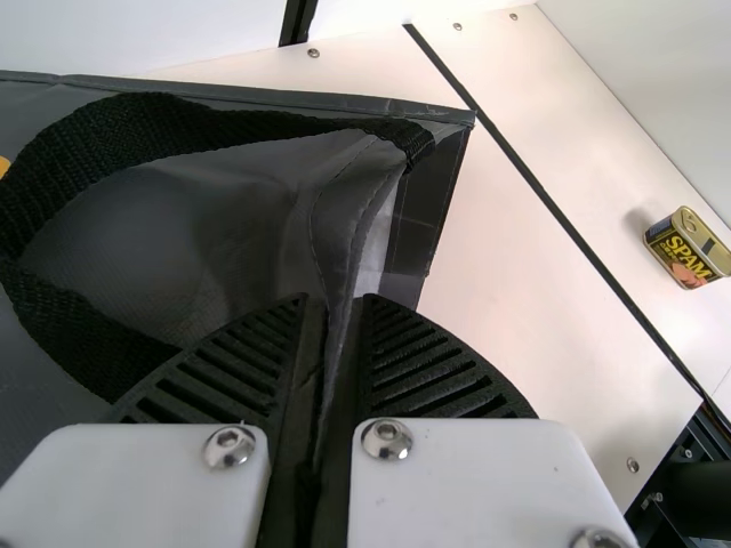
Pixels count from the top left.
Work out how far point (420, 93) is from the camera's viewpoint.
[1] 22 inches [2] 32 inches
[1]
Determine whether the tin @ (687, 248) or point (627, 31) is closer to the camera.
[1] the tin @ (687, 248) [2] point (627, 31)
[1]
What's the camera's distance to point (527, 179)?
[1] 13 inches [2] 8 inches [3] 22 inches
[3]
